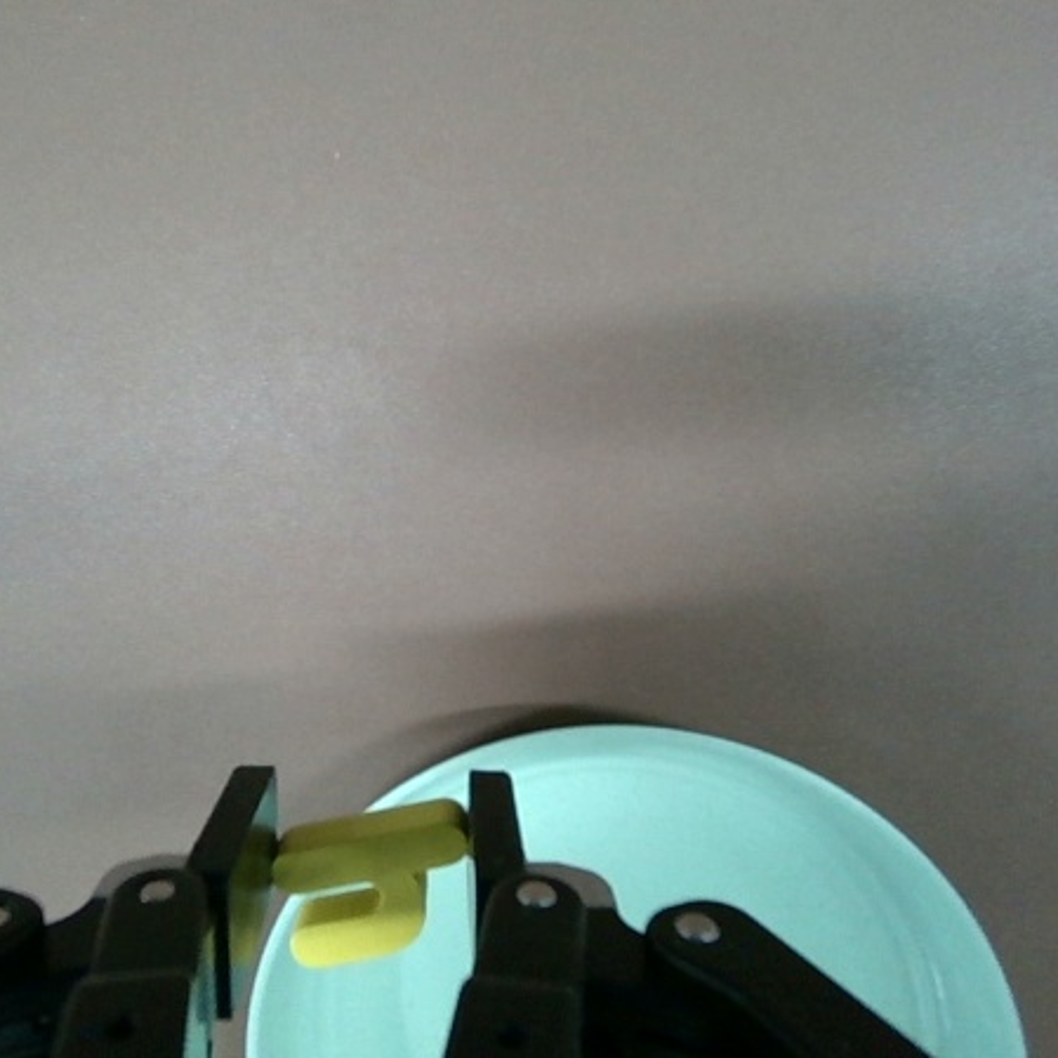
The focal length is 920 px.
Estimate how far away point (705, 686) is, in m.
0.249
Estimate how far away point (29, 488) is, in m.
0.263
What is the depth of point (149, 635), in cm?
26.4
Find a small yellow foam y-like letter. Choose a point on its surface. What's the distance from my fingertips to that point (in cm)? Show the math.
Where the fingertips would meet: at (369, 847), depth ≈ 16.4 cm
Small yellow foam y-like letter: at (380, 851), depth ≈ 14.6 cm
Ahead = object depth - fingertip depth = 14.6 - 16.4 = -1.8 cm
Right of the fingertips ≈ 0.3 cm
Down from the fingertips ≈ -0.6 cm
Total distance = √(ahead² + right² + down²) = √((-1.8)² + 0.3² + (-0.6)²) = 1.9 cm
